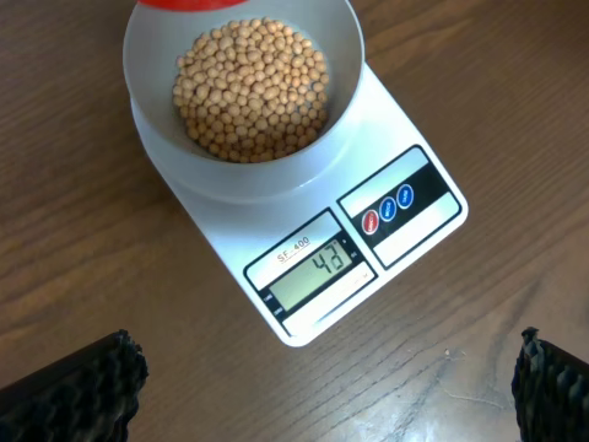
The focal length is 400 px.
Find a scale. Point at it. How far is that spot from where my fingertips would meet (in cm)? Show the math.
Where the fingertips would meet: at (327, 362), depth ≈ 9.5 cm
Scale: at (313, 244), depth ≈ 25.0 cm
Forward = object depth − fingertip depth = 25.0 − 9.5 = 15.5 cm
Right of the fingertips ≈ -1.1 cm
Down from the fingertips ≈ -1.9 cm
Distance = √(forward² + right² + down²) = √(15.5² + (-1.1)² + (-1.9)²) = 15.7 cm
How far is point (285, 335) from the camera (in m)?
0.245
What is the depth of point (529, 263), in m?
0.280
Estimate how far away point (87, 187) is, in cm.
26.3
